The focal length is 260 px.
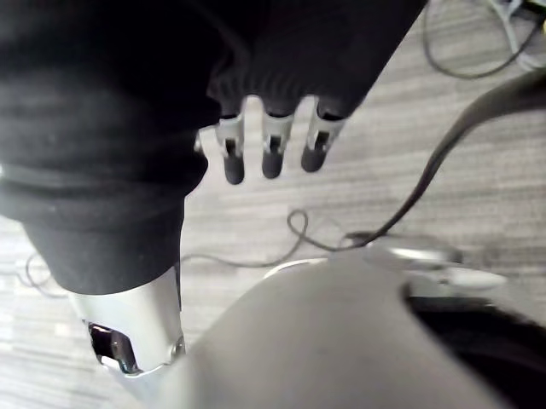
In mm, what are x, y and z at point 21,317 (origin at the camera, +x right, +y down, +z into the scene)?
(-1018, 431, 1063)

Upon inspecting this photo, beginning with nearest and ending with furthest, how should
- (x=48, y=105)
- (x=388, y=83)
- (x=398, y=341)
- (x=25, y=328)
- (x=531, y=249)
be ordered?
(x=48, y=105) < (x=398, y=341) < (x=531, y=249) < (x=388, y=83) < (x=25, y=328)

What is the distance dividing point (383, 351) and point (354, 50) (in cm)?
16.2

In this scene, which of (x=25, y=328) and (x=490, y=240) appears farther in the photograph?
(x=25, y=328)

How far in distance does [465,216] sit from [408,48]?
0.384 m

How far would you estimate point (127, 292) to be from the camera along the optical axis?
0.297 ft

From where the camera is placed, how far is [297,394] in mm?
137

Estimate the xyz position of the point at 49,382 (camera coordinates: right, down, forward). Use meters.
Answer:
(-0.818, 0.638, 0.963)

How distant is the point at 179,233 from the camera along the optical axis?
93 mm

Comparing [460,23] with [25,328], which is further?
[25,328]

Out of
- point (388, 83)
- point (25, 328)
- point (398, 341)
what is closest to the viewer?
point (398, 341)

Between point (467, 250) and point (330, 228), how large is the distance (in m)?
0.266

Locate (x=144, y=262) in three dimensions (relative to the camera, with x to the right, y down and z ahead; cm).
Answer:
(-4.0, 1.6, 8.5)

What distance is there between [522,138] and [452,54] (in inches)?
8.63

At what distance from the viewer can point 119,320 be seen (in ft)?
0.326

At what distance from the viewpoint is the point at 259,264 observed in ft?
2.126

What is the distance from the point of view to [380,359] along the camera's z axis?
145 millimetres

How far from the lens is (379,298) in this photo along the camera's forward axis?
0.195 meters

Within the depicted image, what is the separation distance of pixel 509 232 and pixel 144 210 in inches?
25.38

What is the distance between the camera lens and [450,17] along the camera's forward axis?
535 mm

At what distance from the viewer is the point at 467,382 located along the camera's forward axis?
4.91 inches

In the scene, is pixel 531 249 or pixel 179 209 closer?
pixel 179 209

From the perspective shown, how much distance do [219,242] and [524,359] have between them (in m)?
0.624
